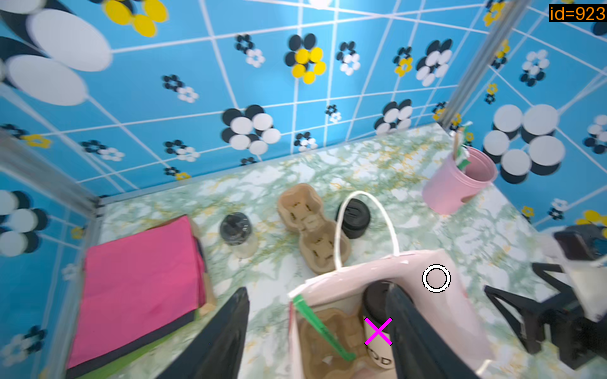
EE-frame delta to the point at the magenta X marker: 100 mm to the right, 271 mm down and 135 mm forward
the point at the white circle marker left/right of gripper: right
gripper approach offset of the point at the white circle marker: 143 mm
